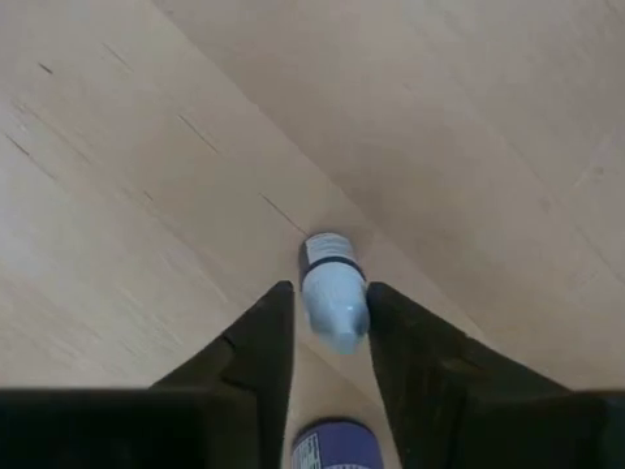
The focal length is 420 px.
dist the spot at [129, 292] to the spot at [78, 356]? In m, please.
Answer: Approximately 0.032 m.
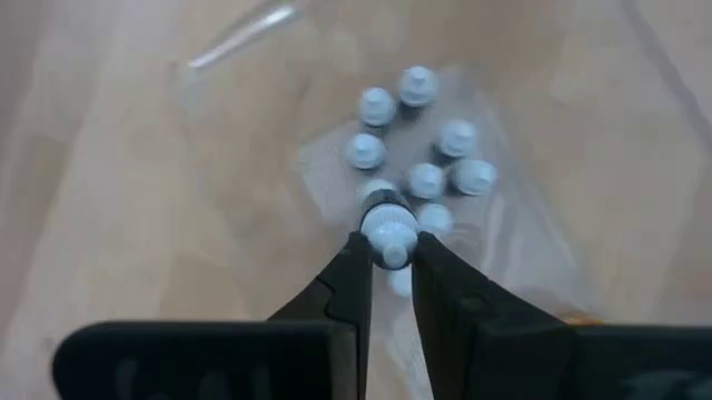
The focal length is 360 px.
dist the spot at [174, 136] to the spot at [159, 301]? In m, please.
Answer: Approximately 0.105 m.
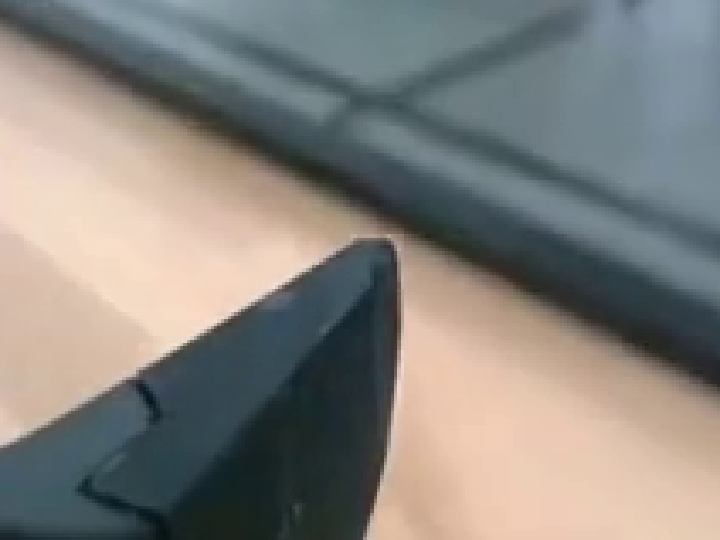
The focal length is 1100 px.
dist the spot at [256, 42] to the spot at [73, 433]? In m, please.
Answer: Approximately 2.774 m.
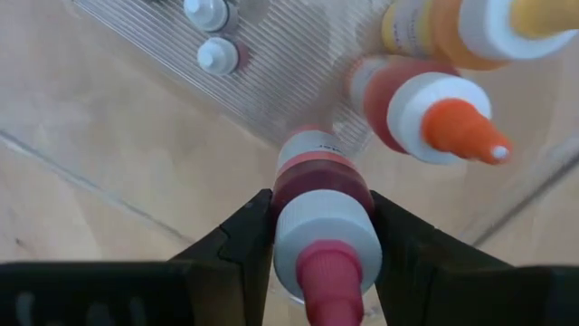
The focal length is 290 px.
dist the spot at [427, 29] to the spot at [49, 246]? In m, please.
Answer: Approximately 0.290 m.
